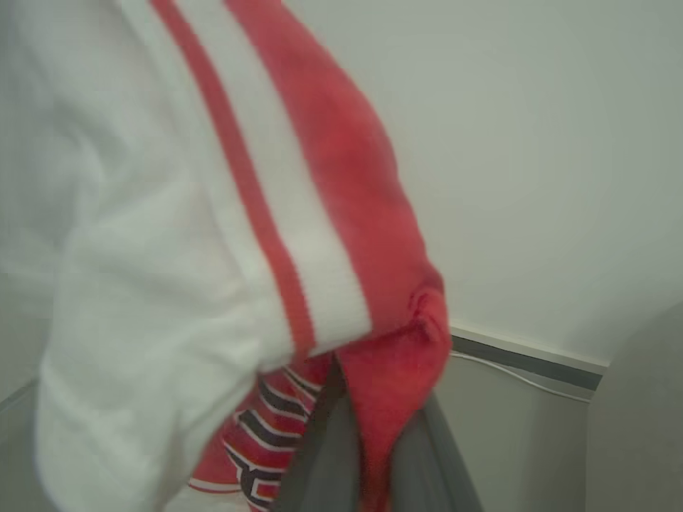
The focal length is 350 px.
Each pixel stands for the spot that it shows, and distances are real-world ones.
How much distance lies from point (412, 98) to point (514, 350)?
1.601 ft

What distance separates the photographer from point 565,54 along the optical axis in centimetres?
37.7

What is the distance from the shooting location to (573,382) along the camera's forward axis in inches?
23.78

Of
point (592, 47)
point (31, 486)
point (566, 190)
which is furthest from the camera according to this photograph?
point (31, 486)

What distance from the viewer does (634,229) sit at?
0.433 m

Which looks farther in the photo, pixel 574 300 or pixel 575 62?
pixel 574 300

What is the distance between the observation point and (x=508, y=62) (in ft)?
1.347

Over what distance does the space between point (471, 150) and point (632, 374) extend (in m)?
0.335

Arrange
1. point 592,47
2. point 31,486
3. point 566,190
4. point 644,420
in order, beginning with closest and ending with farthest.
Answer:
1. point 644,420
2. point 592,47
3. point 566,190
4. point 31,486

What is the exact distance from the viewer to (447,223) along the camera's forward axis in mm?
576

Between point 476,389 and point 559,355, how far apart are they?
163 millimetres

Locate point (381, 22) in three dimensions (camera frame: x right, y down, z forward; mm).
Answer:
(53, -313, 461)

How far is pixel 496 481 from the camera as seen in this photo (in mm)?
502

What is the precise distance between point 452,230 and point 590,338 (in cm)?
29.8

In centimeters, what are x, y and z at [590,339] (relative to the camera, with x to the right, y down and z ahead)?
(41.9, 14.2, 55.6)

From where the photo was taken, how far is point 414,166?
1.801 feet

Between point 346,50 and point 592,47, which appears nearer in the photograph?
point 592,47

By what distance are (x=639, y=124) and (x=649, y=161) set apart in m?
0.048

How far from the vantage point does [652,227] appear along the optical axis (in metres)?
0.421

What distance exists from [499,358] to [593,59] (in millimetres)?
519

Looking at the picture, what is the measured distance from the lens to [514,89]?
423mm

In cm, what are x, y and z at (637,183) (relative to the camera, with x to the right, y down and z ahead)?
(37.0, -9.1, 40.5)

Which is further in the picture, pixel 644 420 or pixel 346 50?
pixel 346 50
